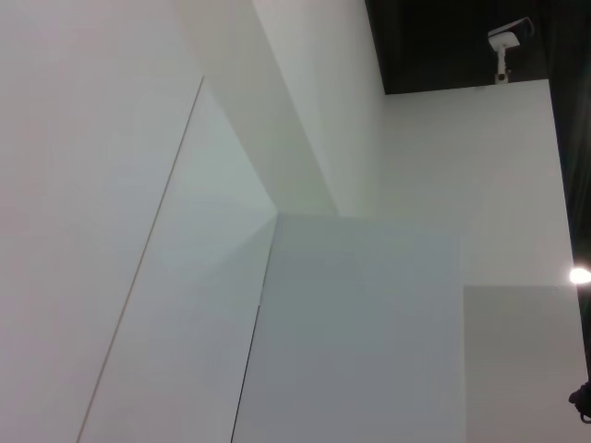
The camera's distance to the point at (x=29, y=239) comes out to 56 centimetres.
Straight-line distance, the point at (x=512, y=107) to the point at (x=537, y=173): 40 centimetres.
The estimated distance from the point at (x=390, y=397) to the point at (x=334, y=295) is 22 centimetres.
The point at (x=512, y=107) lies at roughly 254 centimetres from the camera.
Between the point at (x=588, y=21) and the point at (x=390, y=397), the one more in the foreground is the point at (x=390, y=397).
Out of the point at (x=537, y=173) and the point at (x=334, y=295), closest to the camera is the point at (x=334, y=295).
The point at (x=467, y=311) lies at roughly 204 centimetres from the camera.
